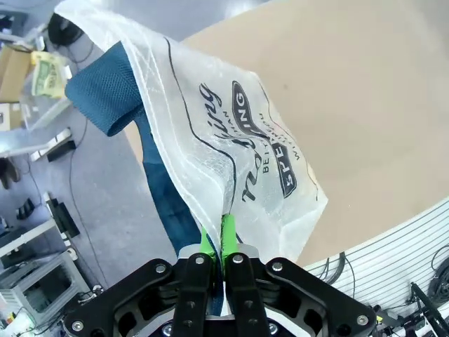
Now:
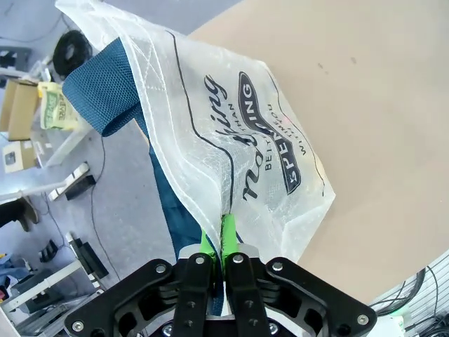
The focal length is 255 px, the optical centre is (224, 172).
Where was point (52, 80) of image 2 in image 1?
[45, 48]
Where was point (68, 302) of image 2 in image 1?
[40, 259]
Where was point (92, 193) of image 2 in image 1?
[72, 157]
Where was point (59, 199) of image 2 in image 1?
[41, 160]
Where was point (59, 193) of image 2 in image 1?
[41, 154]
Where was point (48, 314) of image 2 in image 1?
[21, 270]
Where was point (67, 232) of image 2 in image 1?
[45, 192]
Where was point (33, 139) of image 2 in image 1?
[21, 102]
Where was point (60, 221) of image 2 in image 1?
[39, 181]
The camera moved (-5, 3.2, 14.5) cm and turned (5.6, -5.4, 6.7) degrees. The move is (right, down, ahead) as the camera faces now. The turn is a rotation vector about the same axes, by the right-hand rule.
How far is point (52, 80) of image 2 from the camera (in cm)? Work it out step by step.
Match in image 1: (45, 48)
Lens distortion: too large to triangulate
Depth ≈ 130.7 cm
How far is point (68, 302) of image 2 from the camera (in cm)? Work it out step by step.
Match in image 1: (40, 259)
Lens distortion: too large to triangulate
Depth ≈ 163.1 cm
